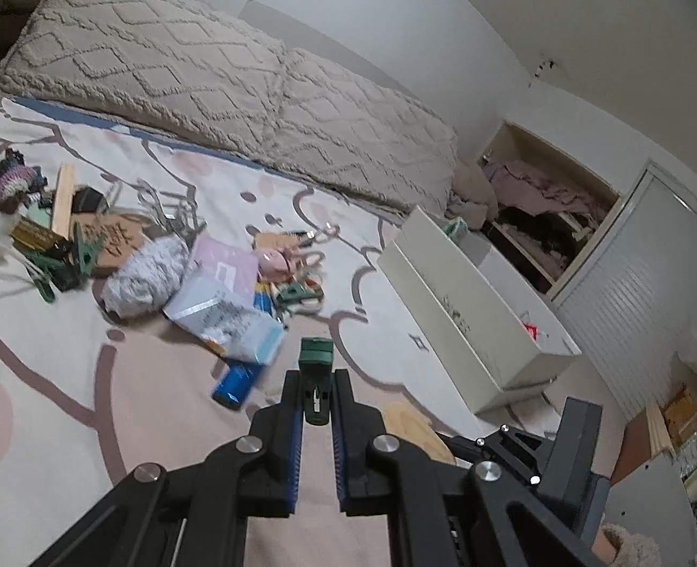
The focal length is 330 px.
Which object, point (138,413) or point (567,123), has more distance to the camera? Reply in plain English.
The farther one is point (567,123).

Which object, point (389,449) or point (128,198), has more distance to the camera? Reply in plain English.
The farther one is point (128,198).

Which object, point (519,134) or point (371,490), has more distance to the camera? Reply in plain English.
The farther one is point (519,134).

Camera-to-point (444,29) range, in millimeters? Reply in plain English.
About 1119 mm.

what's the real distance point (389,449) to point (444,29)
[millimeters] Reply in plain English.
It's about 1639 mm.

